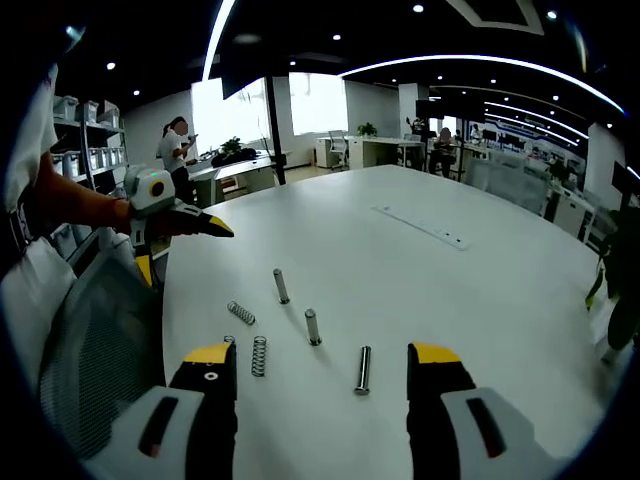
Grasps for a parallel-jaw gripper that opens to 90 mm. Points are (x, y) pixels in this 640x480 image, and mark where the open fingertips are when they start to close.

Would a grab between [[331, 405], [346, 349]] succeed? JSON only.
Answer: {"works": false, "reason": "misses"}

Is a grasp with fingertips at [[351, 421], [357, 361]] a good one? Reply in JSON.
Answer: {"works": false, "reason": "slips"}

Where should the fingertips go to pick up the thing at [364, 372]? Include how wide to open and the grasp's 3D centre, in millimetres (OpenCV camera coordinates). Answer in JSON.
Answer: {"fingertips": [[364, 342], [366, 401]], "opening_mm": 78, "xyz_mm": [47, 135, 203]}

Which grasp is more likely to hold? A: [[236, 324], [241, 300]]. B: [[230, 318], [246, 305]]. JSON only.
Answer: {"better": "B", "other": "slips"}

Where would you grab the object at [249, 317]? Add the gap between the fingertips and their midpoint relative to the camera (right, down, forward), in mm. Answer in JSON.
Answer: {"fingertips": [[232, 320], [249, 306]], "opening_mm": 35, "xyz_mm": [-123, 97, 286]}

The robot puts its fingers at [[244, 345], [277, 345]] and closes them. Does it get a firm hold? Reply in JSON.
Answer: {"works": true}

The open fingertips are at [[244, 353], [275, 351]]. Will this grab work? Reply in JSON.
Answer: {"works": true}

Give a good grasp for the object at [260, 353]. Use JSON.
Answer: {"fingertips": [[246, 356], [273, 359]]}

